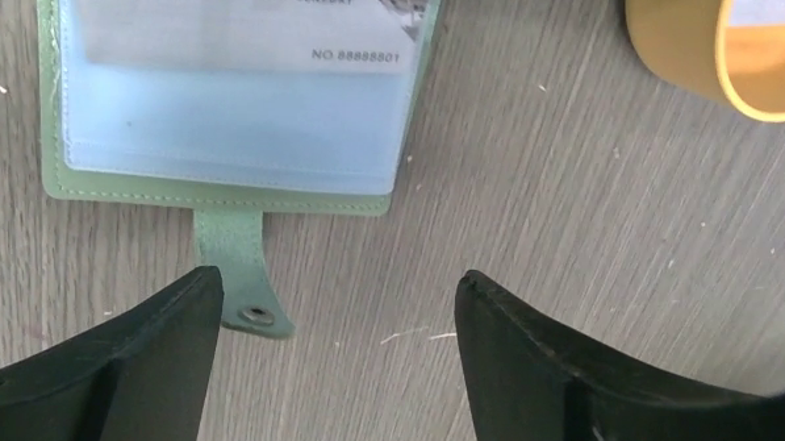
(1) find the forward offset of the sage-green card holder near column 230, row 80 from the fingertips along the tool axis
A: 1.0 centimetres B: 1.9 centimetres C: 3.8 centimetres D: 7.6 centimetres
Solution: C: 3.8 centimetres
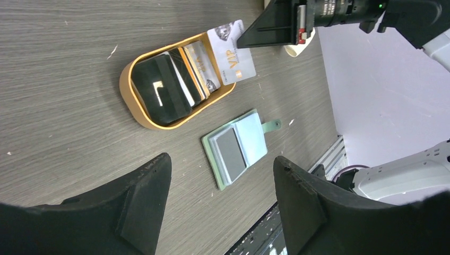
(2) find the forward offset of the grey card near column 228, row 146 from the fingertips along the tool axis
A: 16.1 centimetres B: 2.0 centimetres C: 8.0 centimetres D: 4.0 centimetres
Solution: A: 16.1 centimetres
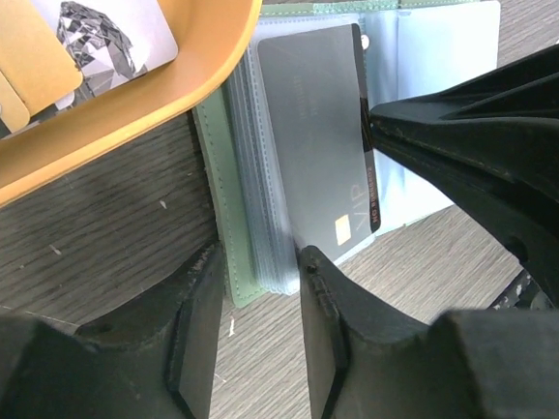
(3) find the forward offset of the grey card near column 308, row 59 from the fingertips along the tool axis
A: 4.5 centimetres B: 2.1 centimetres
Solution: A: 4.5 centimetres
